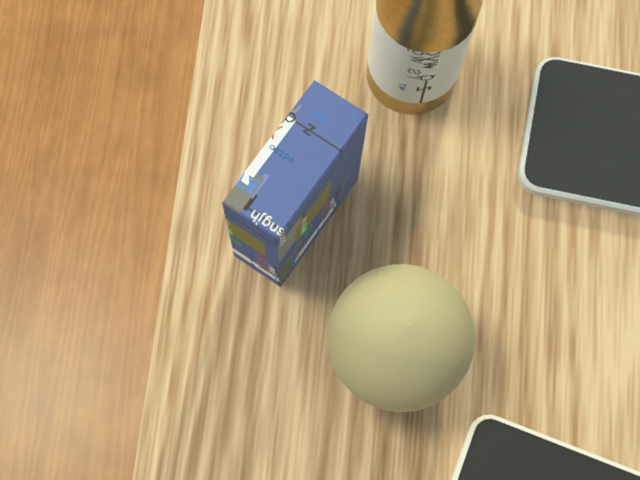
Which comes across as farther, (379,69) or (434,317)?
(379,69)

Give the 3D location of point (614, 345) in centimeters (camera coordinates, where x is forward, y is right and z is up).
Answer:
(50.4, 14.4, -5.1)

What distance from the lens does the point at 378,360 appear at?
43.8cm

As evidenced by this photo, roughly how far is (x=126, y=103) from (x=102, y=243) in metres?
0.18

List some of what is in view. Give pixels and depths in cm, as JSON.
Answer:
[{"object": "box", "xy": [296, 183], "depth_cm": 43.4}]

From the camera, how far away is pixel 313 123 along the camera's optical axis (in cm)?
44.2

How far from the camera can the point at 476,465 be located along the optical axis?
47.8cm

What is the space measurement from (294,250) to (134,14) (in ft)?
3.08

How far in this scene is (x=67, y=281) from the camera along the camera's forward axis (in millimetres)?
1240

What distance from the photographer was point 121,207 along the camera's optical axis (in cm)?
126.8

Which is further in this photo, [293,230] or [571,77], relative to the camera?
[571,77]

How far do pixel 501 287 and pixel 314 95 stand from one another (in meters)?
0.14

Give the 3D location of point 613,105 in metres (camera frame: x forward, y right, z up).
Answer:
(0.531, 0.151, 0.069)

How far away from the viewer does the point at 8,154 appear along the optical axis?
128.4cm

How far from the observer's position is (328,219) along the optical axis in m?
0.52

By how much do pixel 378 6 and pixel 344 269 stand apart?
129 mm

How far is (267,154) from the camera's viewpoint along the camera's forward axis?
438mm

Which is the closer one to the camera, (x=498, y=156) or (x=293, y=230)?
(x=293, y=230)
